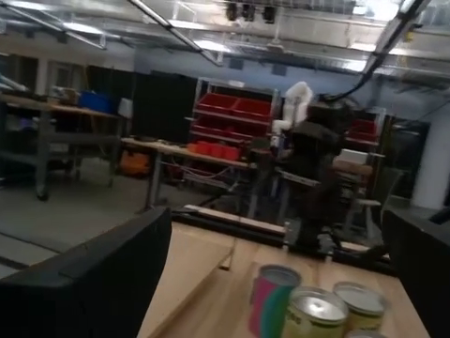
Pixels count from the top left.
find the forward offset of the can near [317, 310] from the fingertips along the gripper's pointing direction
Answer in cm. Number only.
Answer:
16.7
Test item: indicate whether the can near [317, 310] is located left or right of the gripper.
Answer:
right
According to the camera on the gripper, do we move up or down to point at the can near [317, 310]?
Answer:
down
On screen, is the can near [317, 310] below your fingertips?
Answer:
yes
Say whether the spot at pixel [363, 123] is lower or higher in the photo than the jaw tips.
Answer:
higher
